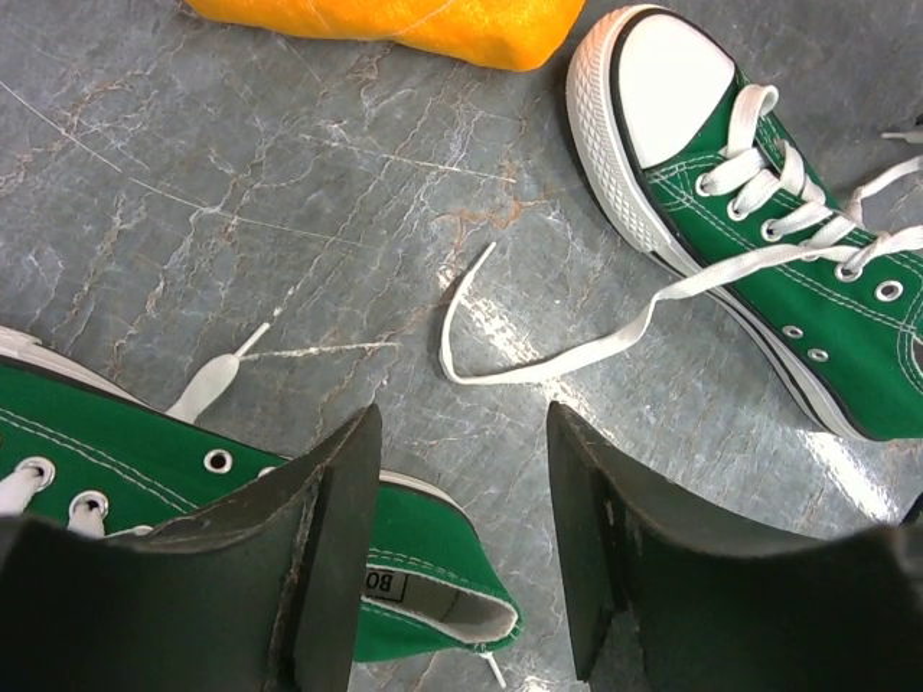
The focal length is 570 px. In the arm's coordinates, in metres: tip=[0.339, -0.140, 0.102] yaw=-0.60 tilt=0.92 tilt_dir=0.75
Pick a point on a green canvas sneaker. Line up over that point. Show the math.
Green canvas sneaker: pixel (94, 462)
Spot straight below the gripper: (404, 395)
Offset right in the image ≈ -0.097 m
Offset up in the image ≈ -0.013 m
Image right, in the arm's axes = (cos(yaw), sin(yaw)) = (cos(-0.60), sin(-0.60)) = (0.825, -0.565)
Image up, in the arm's axes = (-sin(yaw), cos(yaw)) = (0.565, 0.825)
Move = offset right × image right + offset up × image up = -0.097 × (0.825, -0.565) + (-0.013) × (0.565, 0.825) = (-0.087, 0.044) m
New position = tip + move = (0.339, -0.140) + (-0.087, 0.044) = (0.252, -0.096) m
Length of the move = √((-0.087)² + 0.044²) = 0.097 m
Lined up before the move (within 0.02 m)? 0.097 ≥ 0.02, so no
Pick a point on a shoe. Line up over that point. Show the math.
Shoe: pixel (700, 176)
Spot straight below the gripper: (404, 395)
Offset right in the image ≈ 0.115 m
Offset up in the image ≈ 0.091 m
Image right, in the arm's axes = (cos(yaw), sin(yaw)) = (cos(-0.60), sin(-0.60)) = (0.825, -0.565)
Image up, in the arm's axes = (-sin(yaw), cos(yaw)) = (0.565, 0.825)
Move = offset right × image right + offset up × image up = 0.115 × (0.825, -0.565) + 0.091 × (0.565, 0.825) = (0.146, 0.010) m
New position = tip + move = (0.339, -0.140) + (0.146, 0.010) = (0.485, -0.130) m
Length of the move = √(0.146² + 0.010²) = 0.146 m
Lined up before the move (within 0.02 m)? 0.146 ≥ 0.02, so no
